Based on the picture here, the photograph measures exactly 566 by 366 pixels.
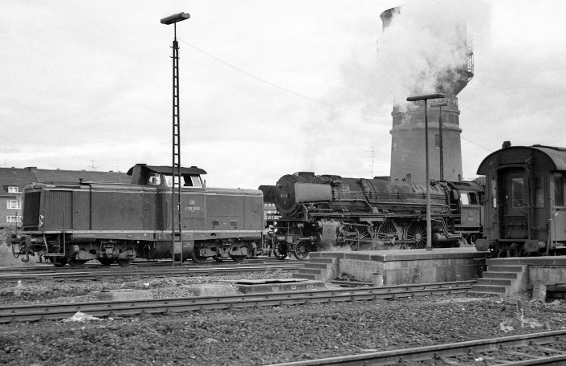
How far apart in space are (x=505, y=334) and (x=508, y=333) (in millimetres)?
94

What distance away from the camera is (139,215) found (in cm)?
2194

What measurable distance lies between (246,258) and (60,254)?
7.28m

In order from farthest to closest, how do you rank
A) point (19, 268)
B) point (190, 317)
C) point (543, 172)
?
point (19, 268), point (543, 172), point (190, 317)

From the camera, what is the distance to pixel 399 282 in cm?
1641

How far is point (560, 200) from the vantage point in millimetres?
16873

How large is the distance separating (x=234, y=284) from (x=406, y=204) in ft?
51.9

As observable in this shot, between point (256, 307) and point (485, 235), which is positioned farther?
point (485, 235)

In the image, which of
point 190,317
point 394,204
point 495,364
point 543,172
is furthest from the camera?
point 394,204

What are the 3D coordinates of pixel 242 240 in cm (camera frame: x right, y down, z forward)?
(-150, 214, 2449)

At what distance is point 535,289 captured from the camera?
13901mm

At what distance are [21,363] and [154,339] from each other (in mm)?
1779

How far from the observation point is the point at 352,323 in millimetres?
10276

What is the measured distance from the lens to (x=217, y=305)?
11.7 meters

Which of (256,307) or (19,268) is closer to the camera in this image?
(256,307)

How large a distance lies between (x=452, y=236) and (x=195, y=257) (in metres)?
13.1

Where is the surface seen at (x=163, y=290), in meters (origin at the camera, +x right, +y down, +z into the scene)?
(-2.67, 2.39, 14.63)

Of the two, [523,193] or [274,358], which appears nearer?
[274,358]

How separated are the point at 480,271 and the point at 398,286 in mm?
4980

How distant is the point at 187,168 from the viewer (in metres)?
23.1

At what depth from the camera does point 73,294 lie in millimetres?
13877

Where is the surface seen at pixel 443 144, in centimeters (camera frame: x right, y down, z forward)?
(1358, -322, 5572)

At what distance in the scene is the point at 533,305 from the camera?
12.7 metres
